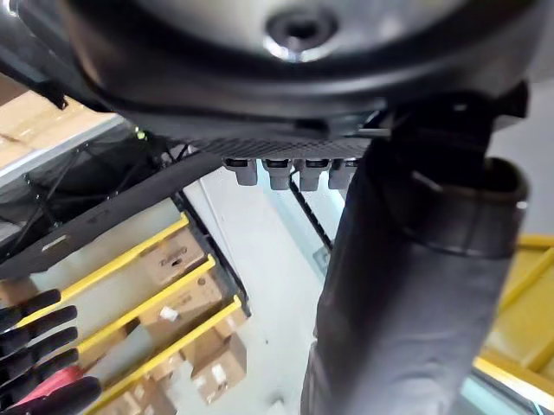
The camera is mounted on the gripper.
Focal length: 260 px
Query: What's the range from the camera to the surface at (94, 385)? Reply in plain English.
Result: Seen from the camera, the surface at (94, 385) lies at a depth of 18.7 cm.
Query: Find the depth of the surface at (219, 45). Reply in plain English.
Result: The scene depth at the surface at (219, 45) is 4.2 cm.
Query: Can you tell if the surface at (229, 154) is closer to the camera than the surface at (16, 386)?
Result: yes
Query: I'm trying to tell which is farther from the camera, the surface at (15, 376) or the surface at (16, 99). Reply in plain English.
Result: Out of the surface at (15, 376) and the surface at (16, 99), the one further from the camera is the surface at (16, 99).
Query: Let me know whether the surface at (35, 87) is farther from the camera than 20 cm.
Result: yes
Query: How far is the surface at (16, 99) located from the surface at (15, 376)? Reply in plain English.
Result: The segment joining the surface at (16, 99) and the surface at (15, 376) has a length of 37.2 cm.
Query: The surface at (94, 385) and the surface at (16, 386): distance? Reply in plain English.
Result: Measured in 3D, the distance from the surface at (94, 385) to the surface at (16, 386) is 8.5 cm.
